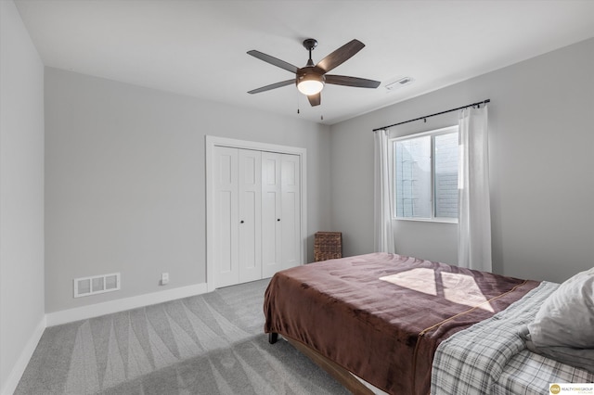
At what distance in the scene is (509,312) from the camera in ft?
5.15

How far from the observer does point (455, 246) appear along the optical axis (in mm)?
3285

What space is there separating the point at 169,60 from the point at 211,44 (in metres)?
0.57

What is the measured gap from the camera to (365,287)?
2047 mm

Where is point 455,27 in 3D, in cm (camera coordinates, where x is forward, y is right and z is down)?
(221, 128, -137)

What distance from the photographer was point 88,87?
3.00m

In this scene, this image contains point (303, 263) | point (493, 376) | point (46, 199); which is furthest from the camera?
point (303, 263)

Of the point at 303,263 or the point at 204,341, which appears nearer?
the point at 204,341

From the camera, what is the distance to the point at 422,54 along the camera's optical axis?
263 centimetres

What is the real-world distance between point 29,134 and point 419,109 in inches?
164

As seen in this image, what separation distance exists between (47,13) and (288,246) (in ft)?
12.4

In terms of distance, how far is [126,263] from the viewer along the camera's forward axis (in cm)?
319

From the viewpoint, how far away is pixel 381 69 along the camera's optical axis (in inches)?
115

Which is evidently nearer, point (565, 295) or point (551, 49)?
point (565, 295)

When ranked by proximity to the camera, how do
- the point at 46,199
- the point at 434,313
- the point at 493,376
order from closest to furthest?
the point at 493,376, the point at 434,313, the point at 46,199

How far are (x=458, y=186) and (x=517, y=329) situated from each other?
7.26 feet

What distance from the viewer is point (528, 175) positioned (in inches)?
107

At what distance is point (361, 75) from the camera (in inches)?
119

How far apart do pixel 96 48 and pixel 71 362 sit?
2.65 m

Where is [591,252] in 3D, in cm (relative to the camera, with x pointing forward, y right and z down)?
(237, 254, 48)

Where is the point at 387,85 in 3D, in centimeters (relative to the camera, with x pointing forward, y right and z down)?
(334, 110, -136)

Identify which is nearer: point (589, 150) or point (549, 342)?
point (549, 342)

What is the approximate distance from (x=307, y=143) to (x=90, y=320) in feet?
12.4
